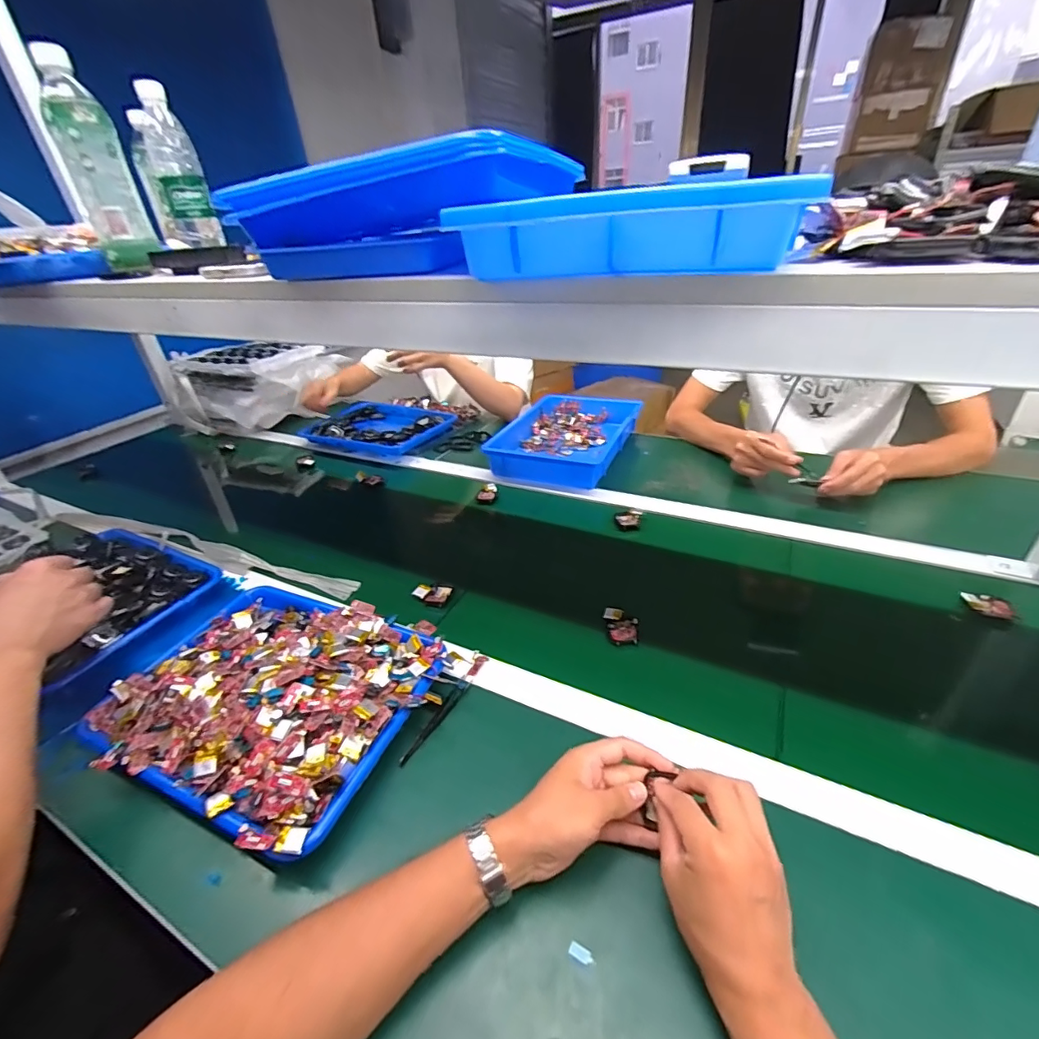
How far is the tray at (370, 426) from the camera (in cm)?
122.1
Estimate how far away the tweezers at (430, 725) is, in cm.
52.4
